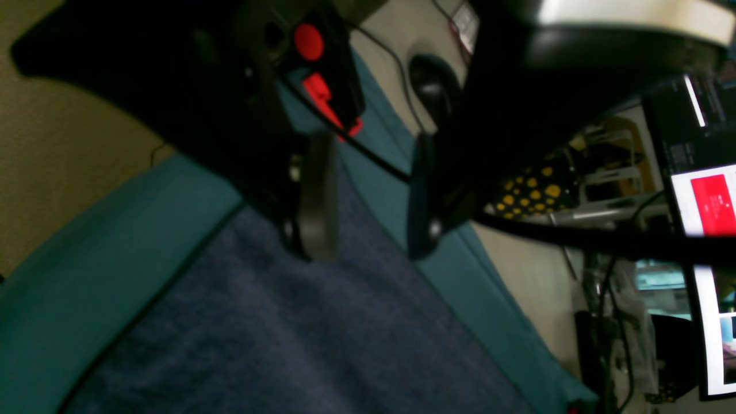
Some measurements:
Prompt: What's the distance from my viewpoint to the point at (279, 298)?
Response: About 0.182 metres.

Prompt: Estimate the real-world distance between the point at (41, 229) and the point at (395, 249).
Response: About 0.732 metres.

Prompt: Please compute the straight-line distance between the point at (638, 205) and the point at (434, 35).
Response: About 0.602 metres.

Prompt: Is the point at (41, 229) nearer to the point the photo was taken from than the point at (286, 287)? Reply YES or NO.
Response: NO.

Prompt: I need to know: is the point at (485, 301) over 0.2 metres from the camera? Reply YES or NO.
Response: YES.

